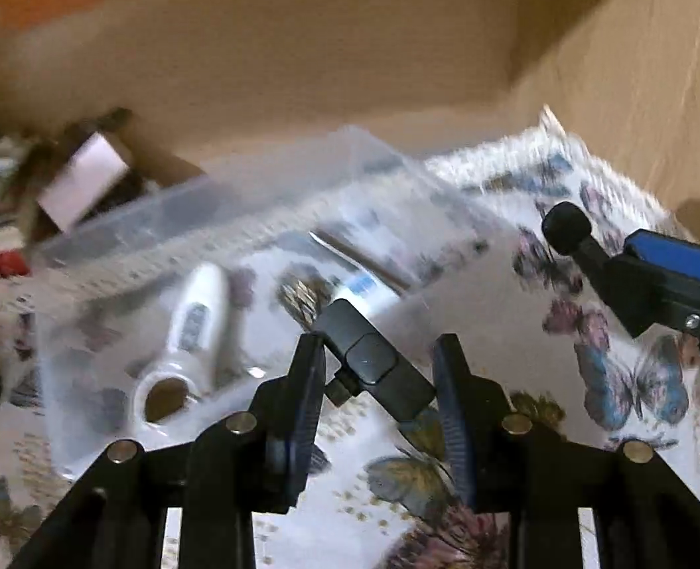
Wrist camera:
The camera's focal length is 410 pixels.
Depth check: which is nearer the camera, pixel 426,87 or pixel 574,415?

pixel 574,415

Depth check: which is nearer the camera, pixel 657,364 or pixel 163,64?

pixel 657,364

Depth check: which is nearer the camera, pixel 636,317 or pixel 581,277?

pixel 636,317

